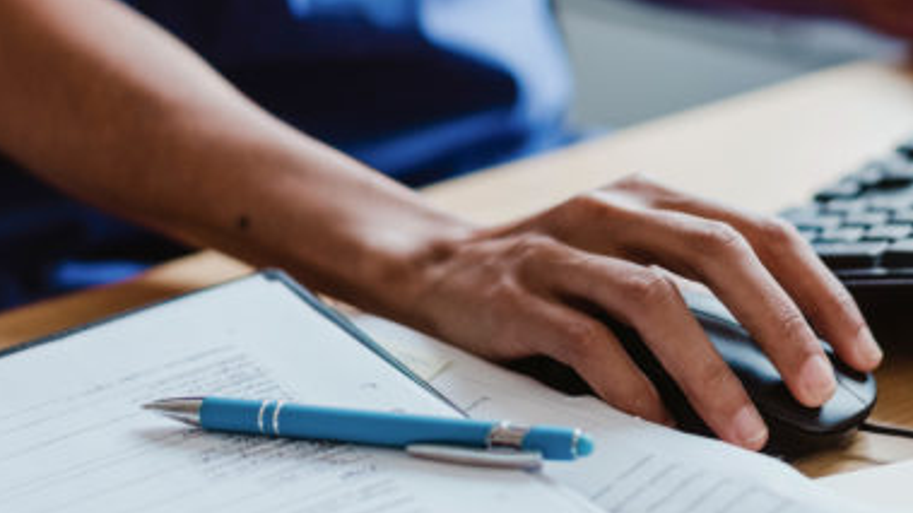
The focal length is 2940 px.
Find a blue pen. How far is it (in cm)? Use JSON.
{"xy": [379, 429], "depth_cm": 91.8}
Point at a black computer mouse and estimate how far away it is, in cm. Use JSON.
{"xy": [752, 374], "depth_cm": 97.2}
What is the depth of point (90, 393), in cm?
97.0
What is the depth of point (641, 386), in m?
0.974
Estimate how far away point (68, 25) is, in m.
1.200
